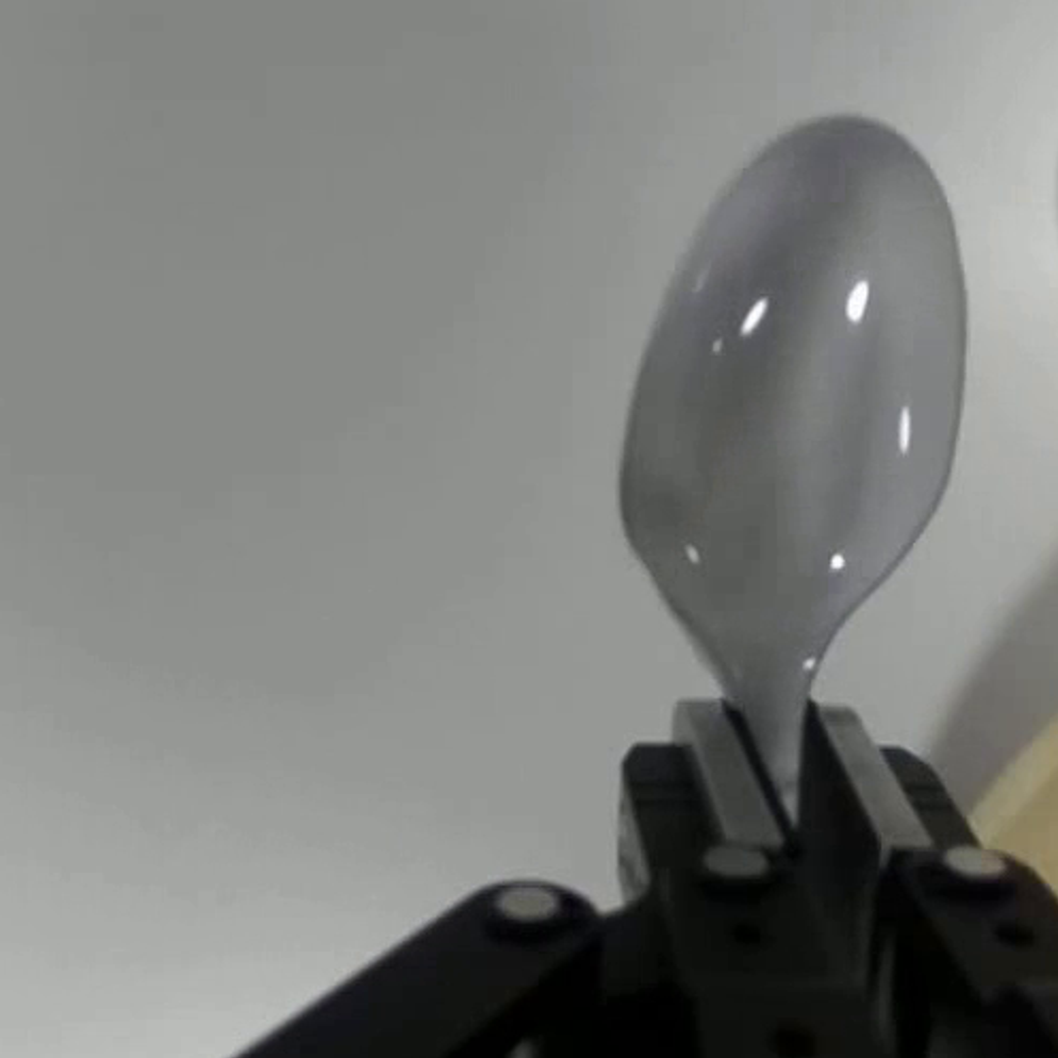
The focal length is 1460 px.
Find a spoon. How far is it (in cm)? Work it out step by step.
Position in the image: (792, 411)
Edges: (638, 374), (931, 512)
Size in the image = sqrt((931 - 638)^2 + (512 - 374)^2) = 324 px
Real size ≈ 3.8 cm
Depth = focal length * real size / size in the image = 1460 * 3.8 / 324 = 17.1 cm
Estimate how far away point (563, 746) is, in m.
0.320
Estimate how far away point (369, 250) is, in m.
0.290
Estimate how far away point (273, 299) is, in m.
0.294
